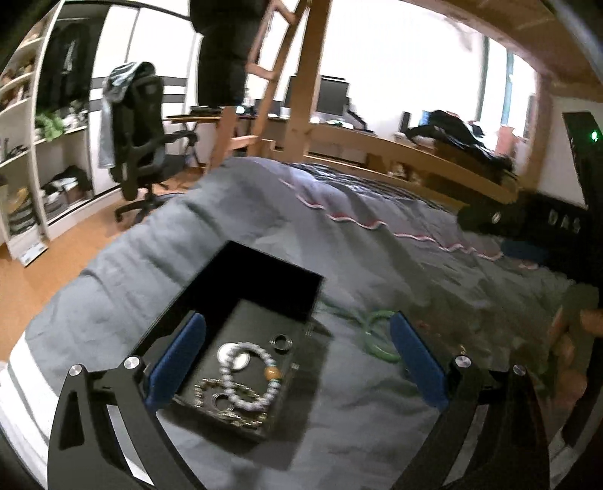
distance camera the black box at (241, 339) about 9.1 in
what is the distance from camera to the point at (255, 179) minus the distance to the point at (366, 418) about 7.3 in
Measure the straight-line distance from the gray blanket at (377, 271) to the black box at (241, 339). about 9.2 in
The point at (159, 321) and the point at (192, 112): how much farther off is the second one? about 55.7 in
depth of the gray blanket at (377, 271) about 14.0 in
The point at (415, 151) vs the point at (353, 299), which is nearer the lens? the point at (353, 299)
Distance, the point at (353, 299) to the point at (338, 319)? about 1.5 in
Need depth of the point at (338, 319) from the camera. about 11.3 in
